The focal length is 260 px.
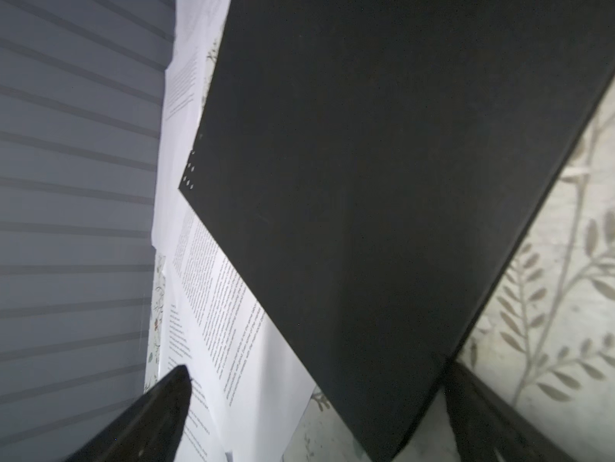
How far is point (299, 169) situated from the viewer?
0.524 feet

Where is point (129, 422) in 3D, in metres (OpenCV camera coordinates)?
(-0.046, 0.047, 0.069)

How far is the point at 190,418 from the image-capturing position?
0.935 ft

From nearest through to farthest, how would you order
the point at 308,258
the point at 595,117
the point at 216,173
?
1. the point at 595,117
2. the point at 308,258
3. the point at 216,173

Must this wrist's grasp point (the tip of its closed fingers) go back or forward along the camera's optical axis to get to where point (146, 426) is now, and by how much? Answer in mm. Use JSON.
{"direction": "back", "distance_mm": 21}

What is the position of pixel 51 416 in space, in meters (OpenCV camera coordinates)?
(-0.392, 0.266, 0.412)

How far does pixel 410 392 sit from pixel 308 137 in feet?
0.43

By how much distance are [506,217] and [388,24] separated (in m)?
0.10

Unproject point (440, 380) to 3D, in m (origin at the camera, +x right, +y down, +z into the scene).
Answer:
(0.052, 0.054, 0.098)

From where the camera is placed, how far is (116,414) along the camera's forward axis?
466mm

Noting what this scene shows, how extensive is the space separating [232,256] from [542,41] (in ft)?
0.71

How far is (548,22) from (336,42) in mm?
96

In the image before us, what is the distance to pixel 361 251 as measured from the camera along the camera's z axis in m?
0.12

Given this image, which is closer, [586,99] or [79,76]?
[586,99]

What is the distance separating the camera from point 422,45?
0.350 ft

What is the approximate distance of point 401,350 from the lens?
0.11 meters

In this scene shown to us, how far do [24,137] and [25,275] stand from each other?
0.18 m

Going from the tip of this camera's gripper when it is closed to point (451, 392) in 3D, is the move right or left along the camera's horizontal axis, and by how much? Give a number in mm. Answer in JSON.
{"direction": "right", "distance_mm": 48}

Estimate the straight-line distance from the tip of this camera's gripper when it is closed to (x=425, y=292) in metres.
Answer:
0.05

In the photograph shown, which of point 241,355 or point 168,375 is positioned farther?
point 241,355

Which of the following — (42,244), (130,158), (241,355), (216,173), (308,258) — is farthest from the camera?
(130,158)

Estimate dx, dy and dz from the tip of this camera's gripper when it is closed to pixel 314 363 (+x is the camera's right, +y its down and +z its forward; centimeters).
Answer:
(0.1, 1.9, 5.3)

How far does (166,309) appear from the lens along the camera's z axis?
38.2cm

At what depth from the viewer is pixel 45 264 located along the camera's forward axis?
39.9cm

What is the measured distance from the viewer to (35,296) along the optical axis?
39.5 centimetres

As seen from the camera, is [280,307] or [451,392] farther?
[280,307]
